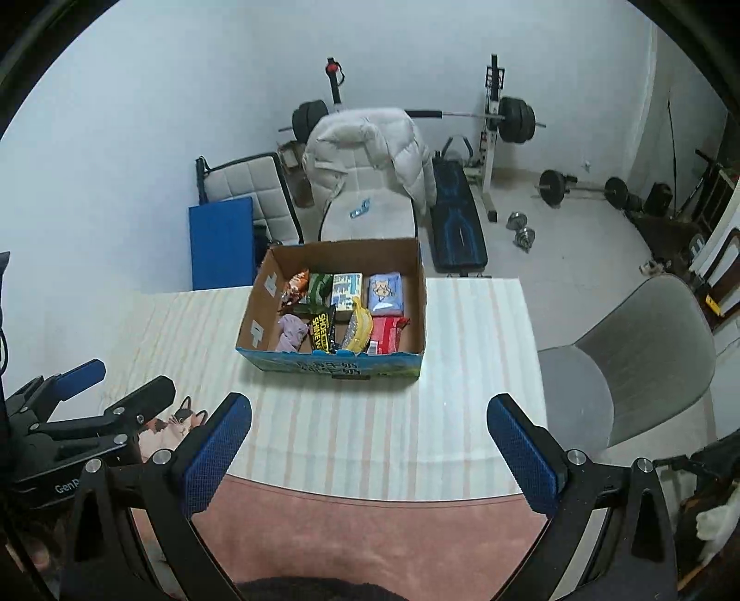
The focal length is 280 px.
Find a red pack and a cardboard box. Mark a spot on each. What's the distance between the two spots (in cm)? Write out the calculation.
Red pack: at (386, 328), depth ≈ 47.8 cm
Cardboard box: at (368, 257), depth ≈ 54.1 cm
Offset across the image ≈ 13.7 cm
Depth offset = 54.1 - 47.8 = 6.3 cm
Distance = sqrt(offset across the image^2 + depth offset^2) = sqrt(13.7^2 + 6.3^2) = 15.1 cm
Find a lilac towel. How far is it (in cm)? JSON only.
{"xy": [294, 328], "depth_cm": 49.4}
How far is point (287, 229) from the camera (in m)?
1.06
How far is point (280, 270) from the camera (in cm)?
57.7
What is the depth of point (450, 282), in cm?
56.3
